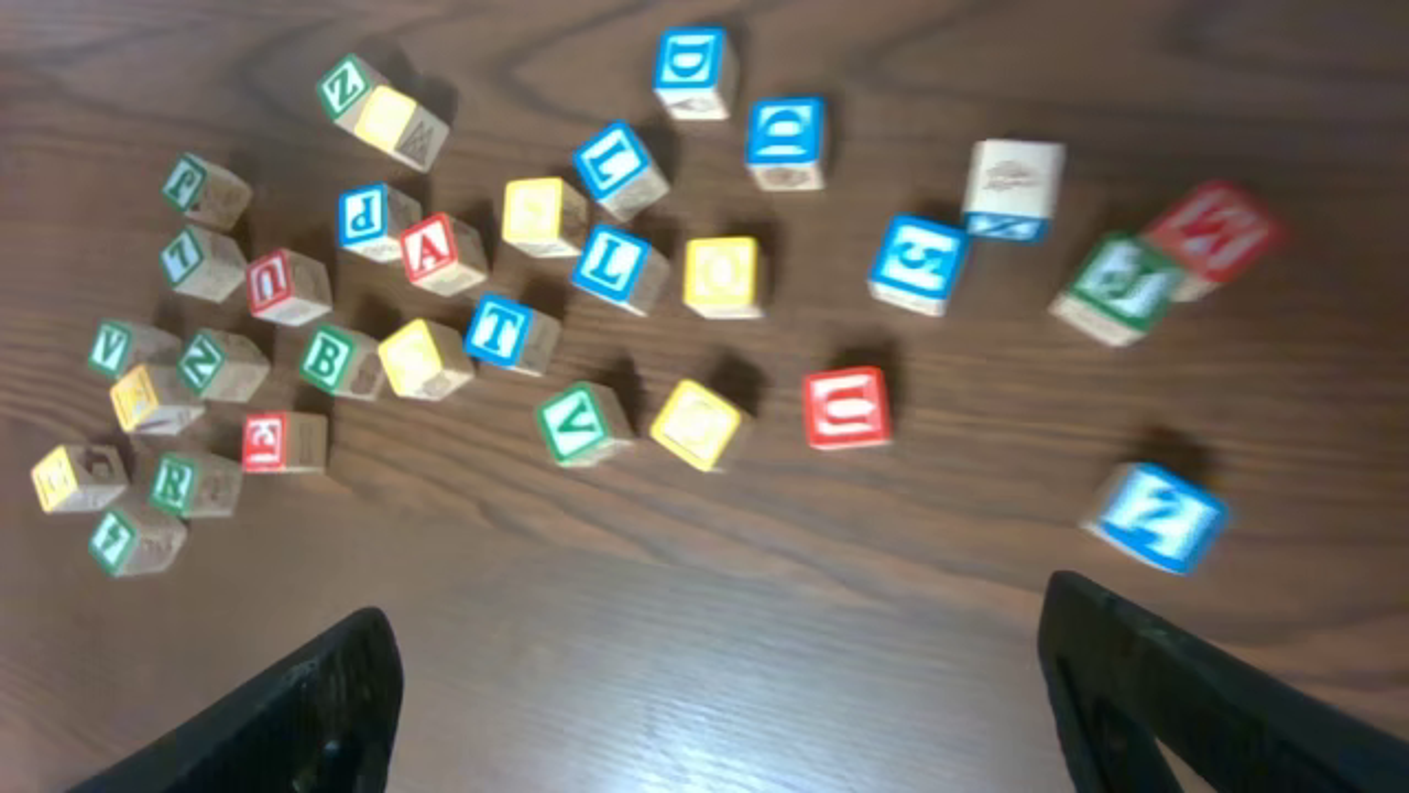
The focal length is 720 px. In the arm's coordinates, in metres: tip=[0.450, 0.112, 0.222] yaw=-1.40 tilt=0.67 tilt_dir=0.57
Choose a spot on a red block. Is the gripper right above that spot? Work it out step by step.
Red block: at (844, 395)
Spot straight below the gripper: (853, 564)
Offset right in the image: about 0.001 m
Offset up in the image: about 0.069 m
Image right, in the arm's axes = (cos(yaw), sin(yaw)) = (cos(-1.40), sin(-1.40)) = (0.170, -0.985)
Image up, in the arm's axes = (-sin(yaw), cos(yaw)) = (0.985, 0.170)
Move = offset right * image right + offset up * image up = 0.001 * (0.170, -0.985) + 0.069 * (0.985, 0.170) = (0.068, 0.011) m
Goal = tip + move = (0.450, 0.112) + (0.068, 0.011) = (0.518, 0.123) m
Length of the move = sqrt(0.068^2 + 0.011^2) = 0.069 m
Lined up (within 0.02 m)? 0.069 >= 0.02, so no
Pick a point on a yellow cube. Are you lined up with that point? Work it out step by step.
Yellow cube: at (721, 261)
Spot straight below the gripper: (853, 564)
Offset right in the image: about -0.050 m
Offset up in the image: about 0.129 m
Image right, in the arm's axes = (cos(yaw), sin(yaw)) = (cos(-1.40), sin(-1.40)) = (0.170, -0.985)
Image up, in the arm's axes = (-sin(yaw), cos(yaw)) = (0.985, 0.170)
Move = offset right * image right + offset up * image up = -0.050 * (0.170, -0.985) + 0.129 * (0.985, 0.170) = (0.119, 0.071) m
Goal = tip + move = (0.450, 0.112) + (0.119, 0.071) = (0.569, 0.183) m
Length of the move = sqrt(0.119^2 + 0.071^2) = 0.139 m
Lined up (within 0.02 m)? 0.139 >= 0.02, so no
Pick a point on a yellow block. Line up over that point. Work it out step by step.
Yellow block: at (696, 421)
Spot straight below the gripper: (853, 564)
Offset right in the image: about -0.062 m
Offset up in the image: about 0.060 m
Image right, in the arm's axes = (cos(yaw), sin(yaw)) = (cos(-1.40), sin(-1.40)) = (0.170, -0.985)
Image up, in the arm's axes = (-sin(yaw), cos(yaw)) = (0.985, 0.170)
Move = offset right * image right + offset up * image up = -0.062 * (0.170, -0.985) + 0.060 * (0.985, 0.170) = (0.049, 0.071) m
Goal = tip + move = (0.450, 0.112) + (0.049, 0.071) = (0.499, 0.183) m
Length of the move = sqrt(0.049^2 + 0.071^2) = 0.086 m
Lined up before the move (within 0.02 m)? 0.086 >= 0.02, so no
